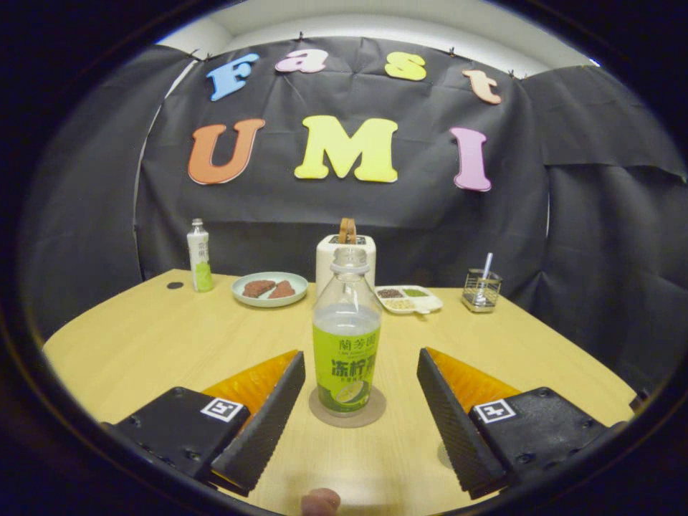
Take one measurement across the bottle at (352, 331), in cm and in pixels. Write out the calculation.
Physical size ~ 5.3 cm
Endpoints: (313, 329), (379, 333)
Size in pixels = sqrt((379 - 313)**2 + (333 - 329)**2) = 66 px
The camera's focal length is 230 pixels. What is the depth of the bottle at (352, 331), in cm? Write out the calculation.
Distance from the camera = focal length * physical size / size in pixels = 230 * 5.3 / 66 = 18.5 cm
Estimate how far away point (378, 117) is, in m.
0.644
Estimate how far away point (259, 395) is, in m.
0.084
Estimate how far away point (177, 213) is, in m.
0.632
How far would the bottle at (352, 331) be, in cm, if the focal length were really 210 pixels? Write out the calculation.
Distance from the camera = focal length * physical size / size in pixels = 210 * 5.3 / 66 = 16.9 cm
